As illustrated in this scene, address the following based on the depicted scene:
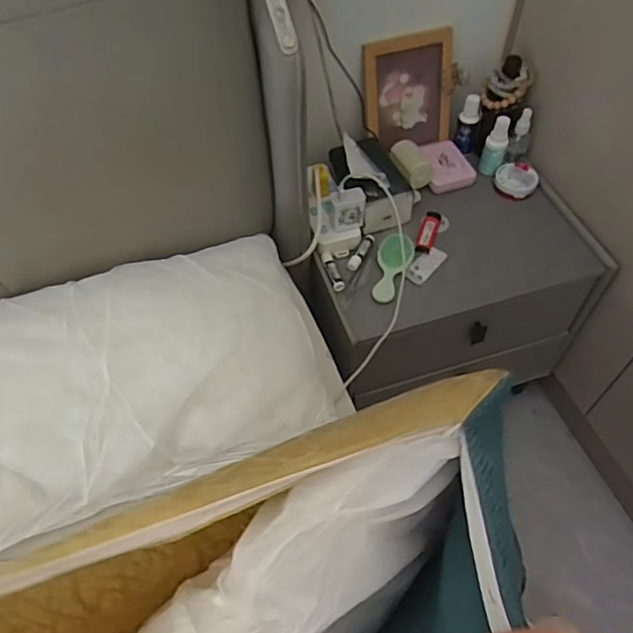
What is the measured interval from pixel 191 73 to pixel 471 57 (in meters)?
0.51

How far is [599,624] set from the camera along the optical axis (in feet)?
2.97

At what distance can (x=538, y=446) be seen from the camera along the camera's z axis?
1095mm

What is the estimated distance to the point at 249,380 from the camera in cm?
59.5

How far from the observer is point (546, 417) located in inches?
43.86

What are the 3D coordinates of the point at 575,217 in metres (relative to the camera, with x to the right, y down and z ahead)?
(0.410, -0.157, 0.872)

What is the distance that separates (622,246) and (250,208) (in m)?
0.55

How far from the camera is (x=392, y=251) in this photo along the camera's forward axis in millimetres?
819

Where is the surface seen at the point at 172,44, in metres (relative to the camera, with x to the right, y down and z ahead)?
(-0.153, -0.289, 0.584)

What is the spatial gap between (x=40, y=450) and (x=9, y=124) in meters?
0.33

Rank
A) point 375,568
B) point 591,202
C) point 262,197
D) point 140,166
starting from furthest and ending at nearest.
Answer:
1. point 591,202
2. point 262,197
3. point 140,166
4. point 375,568

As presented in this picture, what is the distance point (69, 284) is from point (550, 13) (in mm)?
775

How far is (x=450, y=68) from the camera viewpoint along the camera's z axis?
0.90 metres

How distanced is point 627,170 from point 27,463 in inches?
32.90

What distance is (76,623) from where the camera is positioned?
371 millimetres

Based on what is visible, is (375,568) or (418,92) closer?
(375,568)

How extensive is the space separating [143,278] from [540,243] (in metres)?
0.63

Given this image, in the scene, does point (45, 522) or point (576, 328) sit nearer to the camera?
point (45, 522)

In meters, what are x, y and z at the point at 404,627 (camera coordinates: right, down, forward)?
(0.067, 0.237, 0.419)

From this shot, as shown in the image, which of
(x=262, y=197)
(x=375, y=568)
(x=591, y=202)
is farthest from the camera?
(x=591, y=202)

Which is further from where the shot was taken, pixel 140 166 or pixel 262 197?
pixel 262 197

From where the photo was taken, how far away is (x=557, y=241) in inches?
34.74

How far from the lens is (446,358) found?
85.6 cm
